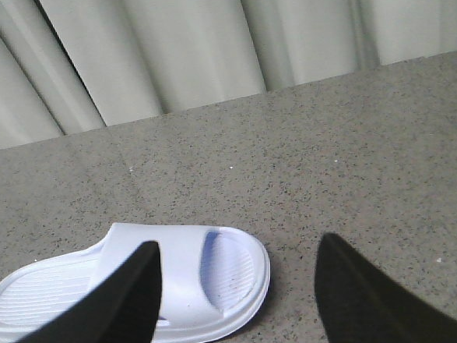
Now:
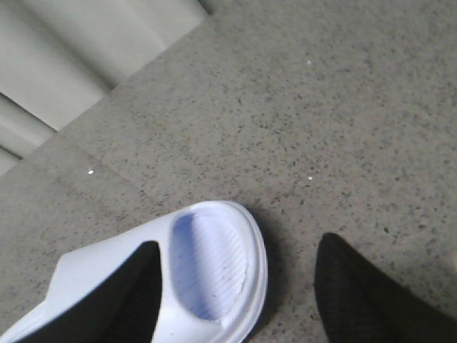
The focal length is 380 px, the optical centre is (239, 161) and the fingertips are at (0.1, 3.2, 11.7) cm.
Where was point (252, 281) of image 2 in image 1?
[255, 293]
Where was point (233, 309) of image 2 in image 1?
[236, 306]
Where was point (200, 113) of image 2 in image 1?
[239, 162]
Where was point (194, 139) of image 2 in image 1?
[228, 180]
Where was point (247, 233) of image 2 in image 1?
[260, 261]
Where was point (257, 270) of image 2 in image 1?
[261, 287]
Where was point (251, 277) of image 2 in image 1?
[255, 290]
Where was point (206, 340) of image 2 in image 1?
[210, 320]
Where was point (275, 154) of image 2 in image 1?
[290, 216]
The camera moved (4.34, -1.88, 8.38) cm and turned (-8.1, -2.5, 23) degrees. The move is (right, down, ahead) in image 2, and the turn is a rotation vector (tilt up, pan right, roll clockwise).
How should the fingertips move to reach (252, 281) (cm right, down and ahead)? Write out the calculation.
Match in image 1: (255, 293)
Lens distortion: small
With the camera's turn undone = (255, 293) rotated by (8.1, 2.5, -23) degrees = (309, 218)
Parallax in y = 218 - 281 = -63 px
Pixels from centre = 218 - 161 = 57 px
Depth = (focal length * move down - pixels from centre * move ahead) / parallax = (380 * (-1.88) - 57 * 8.38) / (-63) = (-714.4 - 477.66) / (-63) = -1192.06 / (-63) = 18.9 cm
Right of the camera = (x - centre x) * depth / focal length = (252 - 239) * 18.9 / 380 = 0.6 cm
Down from the camera = (y - centre y) * depth / focal length = (281 - 161) * 18.9 / 380 = 6.0 cm
From the fingertips = (right, down, depth) - fingertips = (0.6, 6.0, 18.9) - (0.1, 3.2, 11.7) = (0.5, 2.8, 7.2) cm
Between the fingers? no
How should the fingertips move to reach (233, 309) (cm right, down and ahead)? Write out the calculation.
Match in image 1: (236, 306)
Lens distortion: small
With the camera's turn undone = (236, 306) rotated by (8.1, 2.5, -23) degrees = (296, 236)
Parallax in y = 236 - 309 = -73 px
Pixels from centre = 236 - 161 = 75 px
Depth = (focal length * move down - pixels from centre * move ahead) / parallax = (380 * (-1.88) - 75 * 8.38) / (-73) = (-714.4 - 628.5) / (-73) = -1342.9 / (-73) = 18.4 cm
Right of the camera = (x - centre x) * depth / focal length = (233 - 239) * 18.4 / 380 = -0.3 cm
Down from the camera = (y - centre y) * depth / focal length = (309 - 161) * 18.4 / 380 = 7.2 cm
From the fingertips = (right, down, depth) - fingertips = (-0.3, 7.2, 18.4) - (0.1, 3.2, 11.7) = (-0.4, 4.0, 6.7) cm
Between the fingers? no
